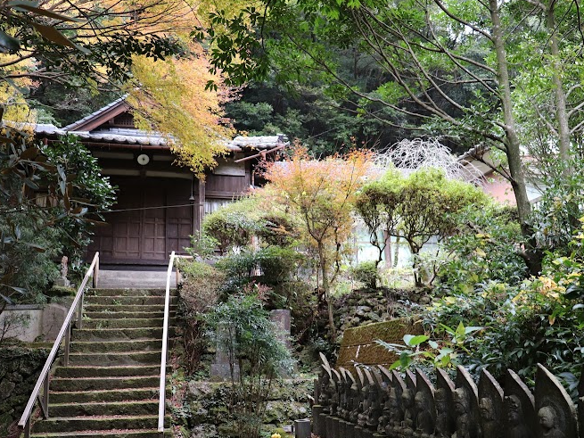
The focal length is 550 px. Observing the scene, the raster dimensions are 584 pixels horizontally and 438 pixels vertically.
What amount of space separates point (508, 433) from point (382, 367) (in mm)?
1893

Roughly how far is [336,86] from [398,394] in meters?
3.96

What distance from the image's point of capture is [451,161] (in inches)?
582

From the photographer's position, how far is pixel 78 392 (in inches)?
332

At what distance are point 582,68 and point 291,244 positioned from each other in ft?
24.0

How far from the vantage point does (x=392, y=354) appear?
577 centimetres

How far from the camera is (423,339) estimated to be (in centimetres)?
302

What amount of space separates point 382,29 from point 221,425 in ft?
21.3

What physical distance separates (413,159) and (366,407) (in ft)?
37.3

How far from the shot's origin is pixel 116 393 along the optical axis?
330 inches

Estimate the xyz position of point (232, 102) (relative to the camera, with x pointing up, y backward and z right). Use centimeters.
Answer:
(495, -2354, -253)

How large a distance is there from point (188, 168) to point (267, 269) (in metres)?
5.29

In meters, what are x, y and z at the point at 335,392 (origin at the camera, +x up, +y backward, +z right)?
(-1.78, -5.66, 0.45)

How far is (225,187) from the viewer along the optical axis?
54.1 ft

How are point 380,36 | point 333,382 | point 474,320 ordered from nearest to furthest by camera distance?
1. point 474,320
2. point 333,382
3. point 380,36

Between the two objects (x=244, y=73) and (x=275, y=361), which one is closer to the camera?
(x=244, y=73)

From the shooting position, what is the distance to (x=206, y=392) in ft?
30.6

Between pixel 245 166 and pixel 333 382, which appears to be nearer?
pixel 333 382

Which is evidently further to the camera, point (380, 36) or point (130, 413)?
point (130, 413)

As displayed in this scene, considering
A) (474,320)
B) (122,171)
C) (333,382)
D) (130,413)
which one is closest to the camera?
(474,320)

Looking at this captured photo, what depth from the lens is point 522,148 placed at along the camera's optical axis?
478 inches

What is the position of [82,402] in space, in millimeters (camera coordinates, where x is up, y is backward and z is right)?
(-2714, -8189, -3093)

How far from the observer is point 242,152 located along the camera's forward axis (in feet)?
52.7
